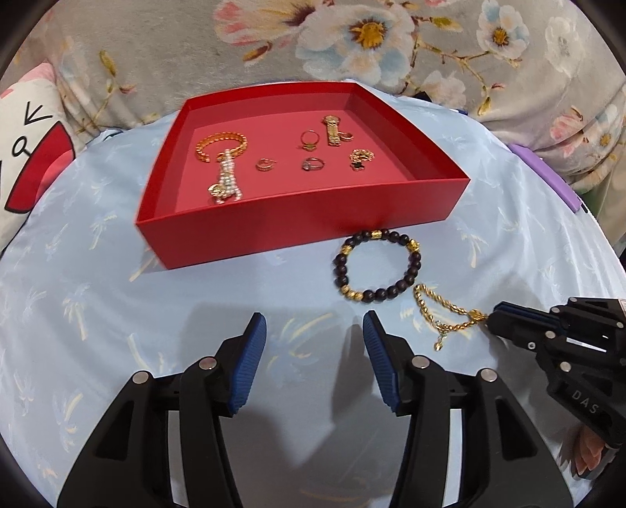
Input: Quick one: point x=175, y=69 or point x=406, y=297, which is farther out from the camera?
Output: Point x=175, y=69
Input: Could you estimate how far point x=489, y=208 is from the camera? Roughly is fine.
Output: About 22 cm
Input: Please identify which of point x=354, y=66 and the red tray at x=305, y=213 is nearest the camera.
Output: The red tray at x=305, y=213
Input: From where this photo was taken, how far away is point x=441, y=210? Roughly is fine.
Output: About 18 cm
Input: Give me the depth of point x=328, y=442. Roughly is fine.
Output: About 9 cm
Input: Point x=476, y=366 — depth? Roughly is fine.
Output: About 11 cm
Input: What's the distance between the red tray at x=305, y=213 and point x=328, y=442? Roughly is fine.
Output: About 13 cm
